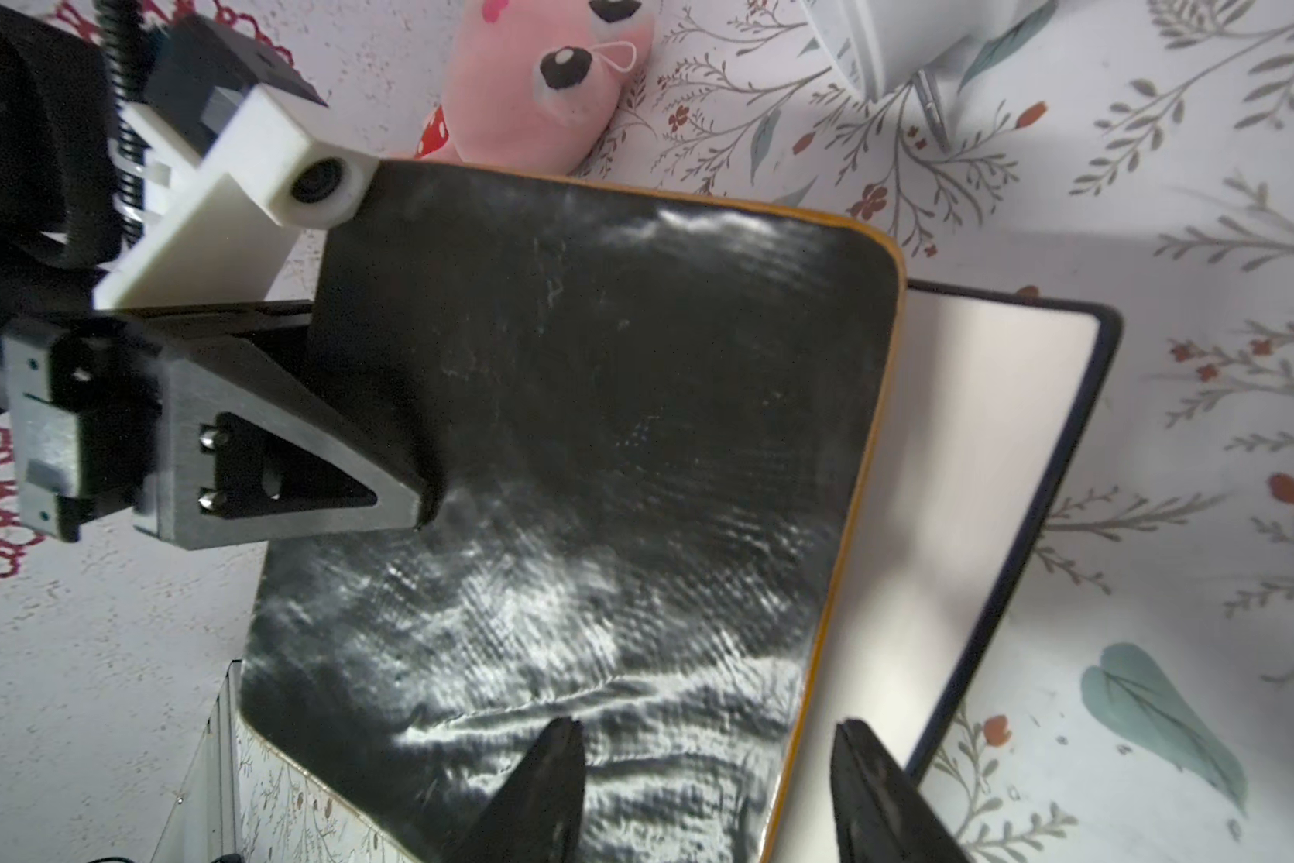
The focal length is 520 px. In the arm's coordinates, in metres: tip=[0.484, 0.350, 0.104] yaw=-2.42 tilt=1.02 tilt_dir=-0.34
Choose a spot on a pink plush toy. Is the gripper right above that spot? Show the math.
Pink plush toy: at (545, 60)
Going straight down, the gripper lands at: (871, 717)
Error right in the picture: about -0.107 m
Error up in the picture: about 0.284 m
Picture right, in the arm's axes = (cos(yaw), sin(yaw)) = (cos(-2.42), sin(-2.42)) = (-0.751, -0.661)
Picture up, in the arm's axes = (-sin(yaw), cos(yaw)) = (0.661, -0.751)
Move = error right * picture right + error up * picture up = -0.107 * (-0.751, -0.661) + 0.284 * (0.661, -0.751) = (0.268, -0.143) m
Goal = tip + move = (0.484, 0.350) + (0.268, -0.143) = (0.752, 0.207) m
Length of the move = sqrt(0.268^2 + (-0.143)^2) = 0.304 m
Lined up (within 0.02 m)? 0.304 >= 0.02, so no
